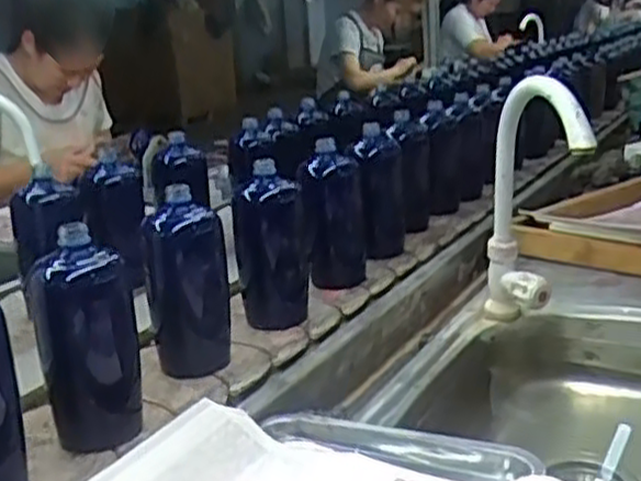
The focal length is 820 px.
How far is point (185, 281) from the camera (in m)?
0.826
